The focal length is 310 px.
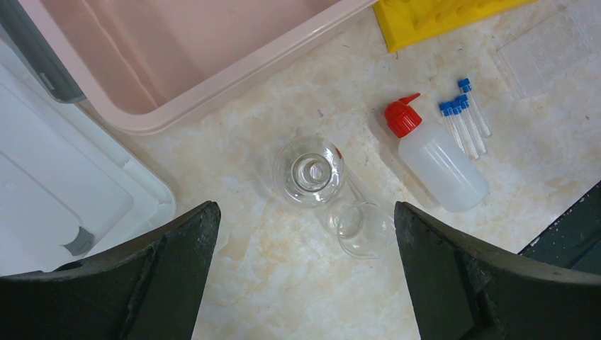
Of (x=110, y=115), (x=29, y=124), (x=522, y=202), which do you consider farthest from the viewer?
(x=522, y=202)

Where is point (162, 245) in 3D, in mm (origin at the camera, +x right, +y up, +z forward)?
(-43, -23, 92)

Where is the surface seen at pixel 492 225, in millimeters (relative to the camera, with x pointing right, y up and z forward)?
(250, -74, 407)

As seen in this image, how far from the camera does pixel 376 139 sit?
0.38 meters

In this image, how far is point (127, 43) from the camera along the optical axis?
13.26 inches

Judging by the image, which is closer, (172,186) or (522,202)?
(172,186)

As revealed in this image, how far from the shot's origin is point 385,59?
386 millimetres

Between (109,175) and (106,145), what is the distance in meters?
0.03

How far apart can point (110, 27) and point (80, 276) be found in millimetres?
365

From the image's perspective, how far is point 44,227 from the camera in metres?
0.32

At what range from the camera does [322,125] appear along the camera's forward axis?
37.4cm

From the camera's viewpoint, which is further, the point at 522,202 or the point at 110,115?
the point at 522,202

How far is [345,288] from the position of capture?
37.7cm

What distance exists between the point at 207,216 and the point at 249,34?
29.0 centimetres

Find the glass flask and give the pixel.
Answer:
(310, 172)

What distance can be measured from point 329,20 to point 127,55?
0.782ft

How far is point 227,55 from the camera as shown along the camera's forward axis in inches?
13.92

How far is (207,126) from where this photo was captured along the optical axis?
35.3 cm
